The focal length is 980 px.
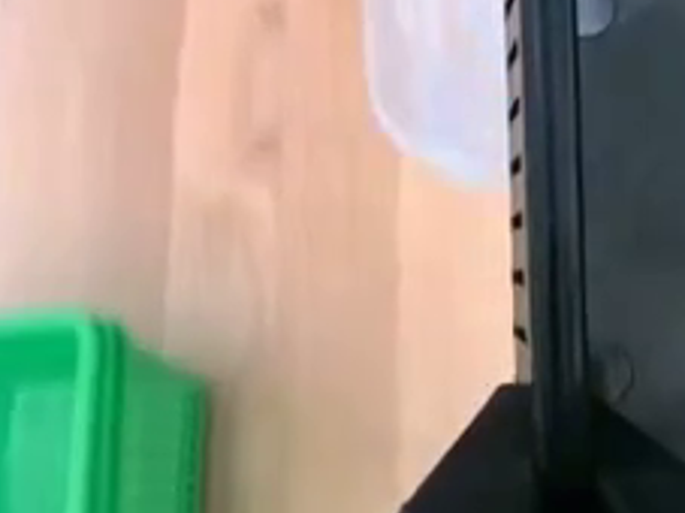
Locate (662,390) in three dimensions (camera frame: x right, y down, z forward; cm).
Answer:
(5.8, 2.4, 16.9)

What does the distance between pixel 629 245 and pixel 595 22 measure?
0.042 meters

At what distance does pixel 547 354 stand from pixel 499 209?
227mm

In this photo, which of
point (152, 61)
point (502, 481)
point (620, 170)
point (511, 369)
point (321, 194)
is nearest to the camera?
point (502, 481)

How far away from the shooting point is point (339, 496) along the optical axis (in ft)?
1.043

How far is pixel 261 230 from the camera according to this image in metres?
0.354

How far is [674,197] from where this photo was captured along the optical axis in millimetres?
174

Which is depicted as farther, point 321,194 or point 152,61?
point 152,61

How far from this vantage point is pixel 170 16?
39.7cm

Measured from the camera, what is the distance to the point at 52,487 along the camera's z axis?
369 mm

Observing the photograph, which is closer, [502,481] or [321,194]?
[502,481]

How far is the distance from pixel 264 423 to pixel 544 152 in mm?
263

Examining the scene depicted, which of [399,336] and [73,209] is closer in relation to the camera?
[399,336]

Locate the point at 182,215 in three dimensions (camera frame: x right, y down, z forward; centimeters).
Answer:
(-5.7, -1.5, 37.3)

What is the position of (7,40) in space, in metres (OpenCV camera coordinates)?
(-0.141, -0.092, 0.441)

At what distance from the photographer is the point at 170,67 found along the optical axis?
15.40 inches

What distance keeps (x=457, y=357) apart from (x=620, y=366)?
0.456ft

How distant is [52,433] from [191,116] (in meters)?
0.127

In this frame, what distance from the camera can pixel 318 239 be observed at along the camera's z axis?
342 millimetres

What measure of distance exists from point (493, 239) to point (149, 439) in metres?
0.120

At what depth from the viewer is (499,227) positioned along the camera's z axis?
0.307m

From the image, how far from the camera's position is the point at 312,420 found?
12.93 inches

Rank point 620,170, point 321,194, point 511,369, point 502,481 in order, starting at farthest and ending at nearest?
point 321,194 > point 511,369 > point 620,170 > point 502,481
